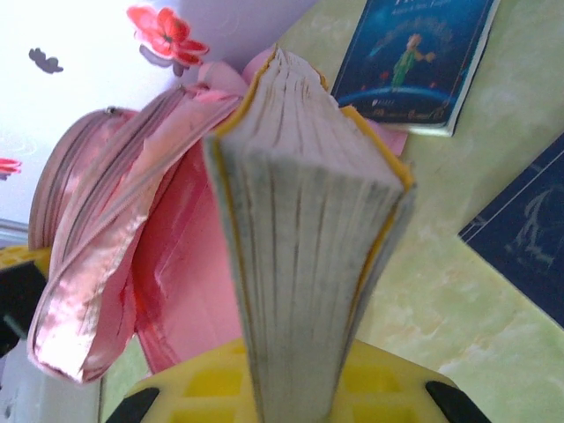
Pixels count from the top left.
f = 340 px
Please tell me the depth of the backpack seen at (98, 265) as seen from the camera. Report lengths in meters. Around 0.220m.
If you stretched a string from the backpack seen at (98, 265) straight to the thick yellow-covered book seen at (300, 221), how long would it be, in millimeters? The distance is about 211mm.
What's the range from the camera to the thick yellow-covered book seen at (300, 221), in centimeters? Somewhere near 5.1cm.
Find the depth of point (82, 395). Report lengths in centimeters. That's 54.9cm.
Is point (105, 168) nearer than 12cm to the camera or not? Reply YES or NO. NO
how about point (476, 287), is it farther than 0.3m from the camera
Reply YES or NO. NO
